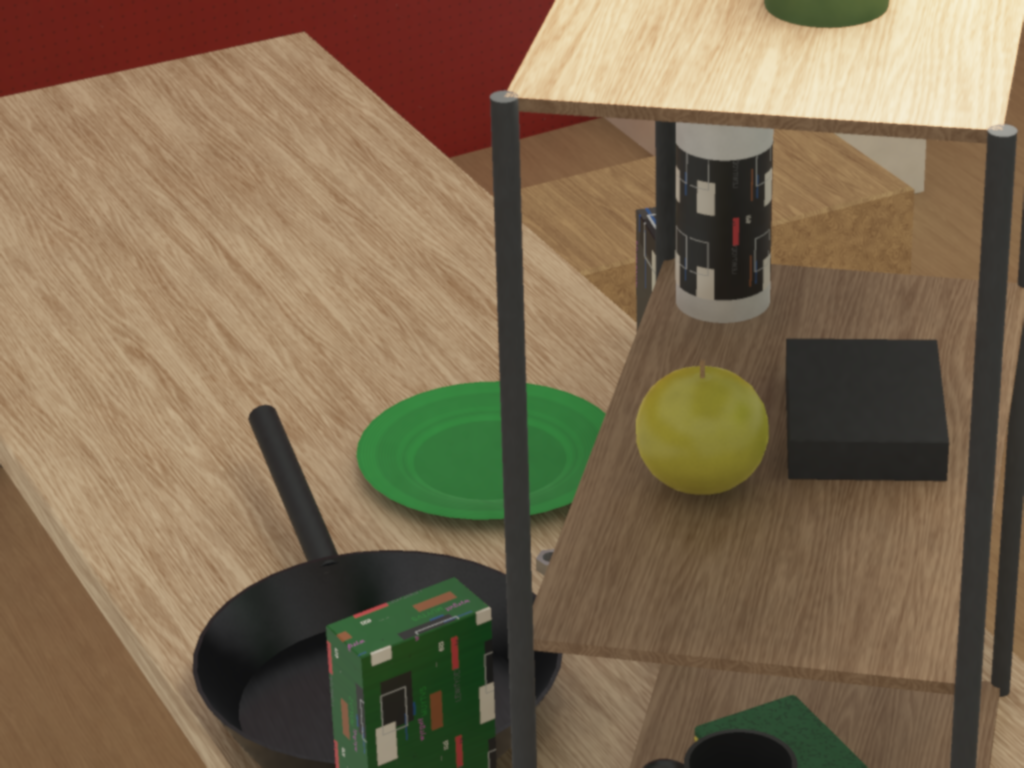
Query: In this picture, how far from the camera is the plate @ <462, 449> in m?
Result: around 2.20 m
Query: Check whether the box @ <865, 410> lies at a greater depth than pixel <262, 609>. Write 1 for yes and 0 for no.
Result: 0
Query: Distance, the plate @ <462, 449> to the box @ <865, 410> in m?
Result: around 0.64 m
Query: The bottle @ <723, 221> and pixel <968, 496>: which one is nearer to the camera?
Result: pixel <968, 496>
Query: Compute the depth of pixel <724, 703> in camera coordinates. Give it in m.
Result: around 1.91 m
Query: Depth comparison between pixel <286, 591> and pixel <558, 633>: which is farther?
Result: pixel <286, 591>
